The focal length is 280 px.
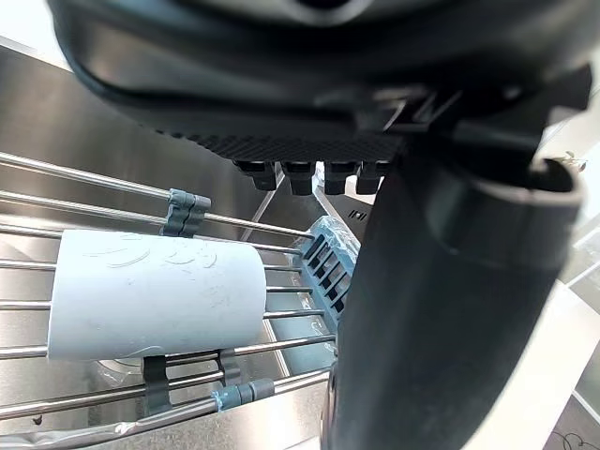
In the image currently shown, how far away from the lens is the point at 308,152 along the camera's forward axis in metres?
0.074

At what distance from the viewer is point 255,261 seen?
21.6 cm

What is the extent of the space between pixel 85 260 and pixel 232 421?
12.5 centimetres

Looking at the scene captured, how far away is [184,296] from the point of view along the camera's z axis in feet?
0.596

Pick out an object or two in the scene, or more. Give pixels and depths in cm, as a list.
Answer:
- pale blue cup (154, 295): 17.2 cm

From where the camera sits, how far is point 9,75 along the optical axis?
253 mm

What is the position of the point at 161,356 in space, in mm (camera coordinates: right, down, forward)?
(-96, 75, 179)

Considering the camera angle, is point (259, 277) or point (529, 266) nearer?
point (529, 266)

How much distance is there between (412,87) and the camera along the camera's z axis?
44 millimetres

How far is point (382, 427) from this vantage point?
62mm

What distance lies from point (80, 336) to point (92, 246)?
53 mm

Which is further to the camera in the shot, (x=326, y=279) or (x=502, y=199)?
(x=326, y=279)

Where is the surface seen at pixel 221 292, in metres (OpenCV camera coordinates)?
(-0.064, 0.037, 0.195)

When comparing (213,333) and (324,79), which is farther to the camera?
(213,333)

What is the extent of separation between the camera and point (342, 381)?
0.071m

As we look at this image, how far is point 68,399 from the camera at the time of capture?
143 mm

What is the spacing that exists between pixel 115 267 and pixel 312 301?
23.2 cm

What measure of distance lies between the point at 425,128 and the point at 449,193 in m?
0.015
